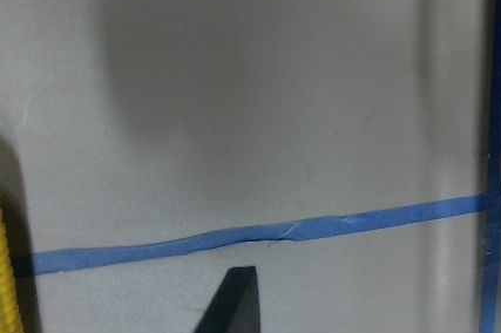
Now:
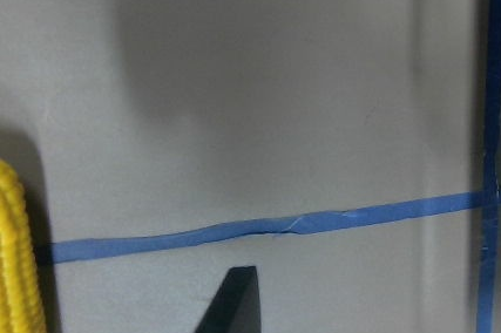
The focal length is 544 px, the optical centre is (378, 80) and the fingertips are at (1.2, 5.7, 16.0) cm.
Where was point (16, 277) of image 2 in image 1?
out of view
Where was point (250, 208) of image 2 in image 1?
[244, 214]
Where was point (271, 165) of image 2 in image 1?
[266, 170]
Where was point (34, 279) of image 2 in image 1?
[12, 294]
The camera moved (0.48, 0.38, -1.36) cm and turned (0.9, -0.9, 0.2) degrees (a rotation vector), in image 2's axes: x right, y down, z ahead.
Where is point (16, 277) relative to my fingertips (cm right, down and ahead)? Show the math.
Match in image 1: out of view, so can't triangulate
Estimated depth ≈ 19.9 cm
Right of the camera = (x − centre x) × depth / focal length = (16 − 378) × 19.9 / 544 = -13.2 cm
Down from the camera = (y − centre y) × depth / focal length = (277 − 80) × 19.9 / 544 = 7.2 cm
From the fingertips = (right, down, depth) − fingertips = (-13.2, 7.2, 19.9) − (1.2, 5.7, 16.0) = (-14.4, 1.5, 3.9) cm
Between the fingers? no
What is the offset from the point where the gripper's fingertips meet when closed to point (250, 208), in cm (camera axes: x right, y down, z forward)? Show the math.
Match in image 1: (244, 214)
Lens distortion: small
With the camera's turn undone = (244, 214) rotated by (-0.9, 0.9, -0.2) degrees = (253, 223)
Disparity in y = 223 − 208 = 15 px
Pixels from centre = 223 − 80 = 143 px
Depth = (focal length × move down − pixels from centre × move ahead) / disparity = (544 × 0.38 − 143 × (-1.36)) / 15 = (206.72 − (-194.48)) / 15 = 401.2 / 15 = 26.7 cm
Right of the camera = (x − centre x) × depth / focal length = (250 − 378) × 26.7 / 544 = -6.3 cm
Down from the camera = (y − centre y) × depth / focal length = (208 − 80) × 26.7 / 544 = 6.3 cm
From the fingertips = (right, down, depth) − fingertips = (-6.3, 6.3, 26.7) − (1.2, 5.7, 16.0) = (-7.5, 0.6, 10.7) cm
Between the fingers? no
